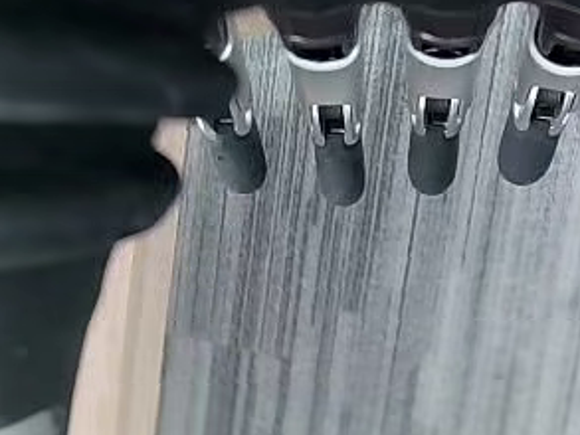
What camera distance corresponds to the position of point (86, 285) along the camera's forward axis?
2.57 inches

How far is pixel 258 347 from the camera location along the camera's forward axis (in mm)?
760

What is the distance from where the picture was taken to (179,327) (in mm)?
828

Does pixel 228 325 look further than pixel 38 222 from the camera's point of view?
Yes

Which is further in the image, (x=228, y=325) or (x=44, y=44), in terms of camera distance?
(x=228, y=325)

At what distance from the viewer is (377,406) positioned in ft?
2.185

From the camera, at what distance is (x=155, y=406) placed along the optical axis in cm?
83.1

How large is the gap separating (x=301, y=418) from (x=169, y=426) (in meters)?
0.209

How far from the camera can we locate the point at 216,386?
0.783 metres

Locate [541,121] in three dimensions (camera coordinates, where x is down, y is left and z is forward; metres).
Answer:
(-0.023, -0.062, 0.157)

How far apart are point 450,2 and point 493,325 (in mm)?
574

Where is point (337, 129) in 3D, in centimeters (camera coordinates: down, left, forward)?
(-2.1, -1.2, 15.8)

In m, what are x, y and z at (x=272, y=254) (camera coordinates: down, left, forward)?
(0.046, 0.022, 0.767)

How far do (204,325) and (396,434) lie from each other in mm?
293

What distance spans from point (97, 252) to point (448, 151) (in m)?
0.132

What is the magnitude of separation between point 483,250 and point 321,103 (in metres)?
0.521

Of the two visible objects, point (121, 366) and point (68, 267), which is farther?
point (121, 366)

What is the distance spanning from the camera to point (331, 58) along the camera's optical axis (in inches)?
5.15

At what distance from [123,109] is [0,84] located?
11 millimetres

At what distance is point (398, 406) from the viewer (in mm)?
653

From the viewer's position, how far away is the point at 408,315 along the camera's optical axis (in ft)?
2.176
